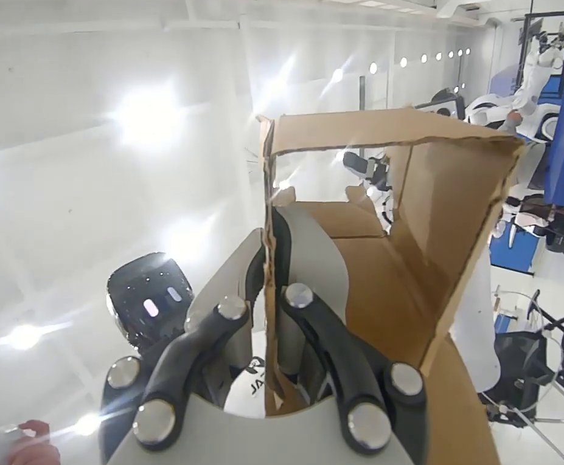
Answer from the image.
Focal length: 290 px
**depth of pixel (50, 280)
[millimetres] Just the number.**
2780

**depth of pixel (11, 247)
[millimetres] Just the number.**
2495

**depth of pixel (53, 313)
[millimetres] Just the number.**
2846

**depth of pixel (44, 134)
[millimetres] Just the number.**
2479

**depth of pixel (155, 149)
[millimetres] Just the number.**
3265

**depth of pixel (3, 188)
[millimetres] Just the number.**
2365

